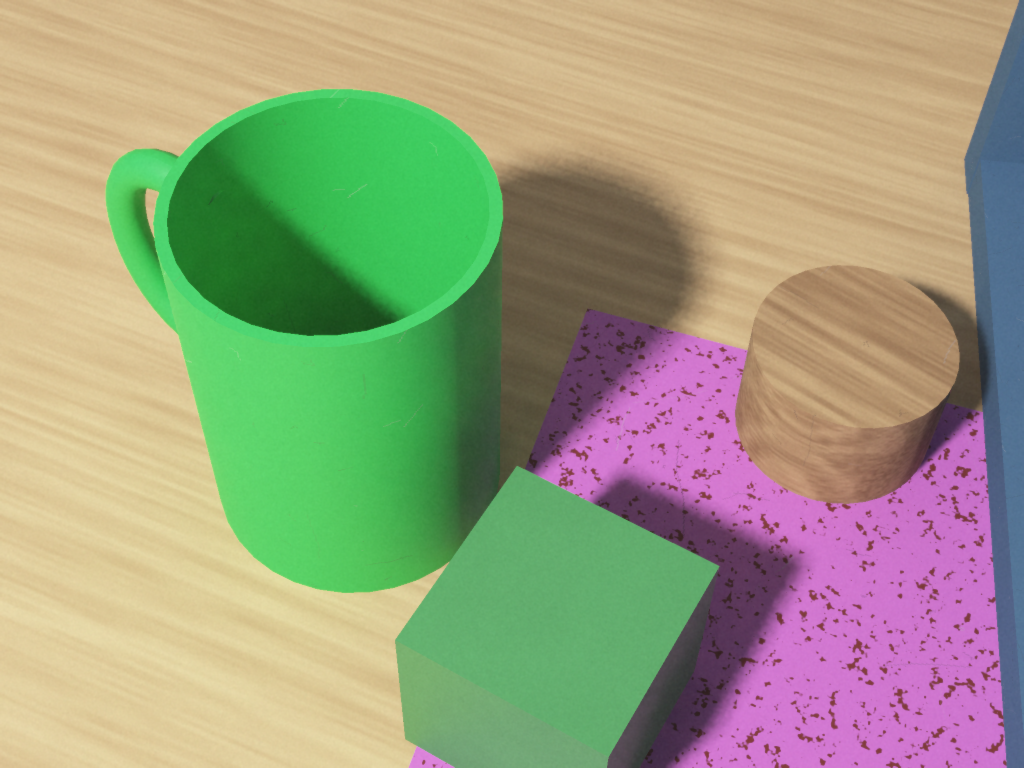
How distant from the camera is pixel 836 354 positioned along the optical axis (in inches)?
16.35

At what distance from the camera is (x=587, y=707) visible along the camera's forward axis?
336mm

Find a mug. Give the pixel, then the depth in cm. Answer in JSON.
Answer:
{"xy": [330, 256], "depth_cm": 41.7}

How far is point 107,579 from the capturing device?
414 millimetres

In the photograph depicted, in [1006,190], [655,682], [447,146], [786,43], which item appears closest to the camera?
[655,682]

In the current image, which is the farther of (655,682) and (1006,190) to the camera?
(1006,190)

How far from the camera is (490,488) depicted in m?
0.418

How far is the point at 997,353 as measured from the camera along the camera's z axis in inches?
17.43

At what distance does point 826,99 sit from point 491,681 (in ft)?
0.880

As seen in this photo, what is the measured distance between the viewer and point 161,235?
34.5 centimetres

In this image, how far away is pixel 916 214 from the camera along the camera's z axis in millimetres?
495

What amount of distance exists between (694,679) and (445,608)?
0.270 ft

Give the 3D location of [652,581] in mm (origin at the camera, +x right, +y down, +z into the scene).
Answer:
(32, 45, 355)

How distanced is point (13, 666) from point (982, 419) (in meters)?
0.273

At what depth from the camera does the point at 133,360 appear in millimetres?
457

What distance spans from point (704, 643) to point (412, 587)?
0.078 meters

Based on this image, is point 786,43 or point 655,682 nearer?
point 655,682

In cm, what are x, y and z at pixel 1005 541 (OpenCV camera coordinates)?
(12.9, 4.1, 41.0)

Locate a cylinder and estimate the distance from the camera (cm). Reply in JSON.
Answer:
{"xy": [844, 383], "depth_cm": 41.0}
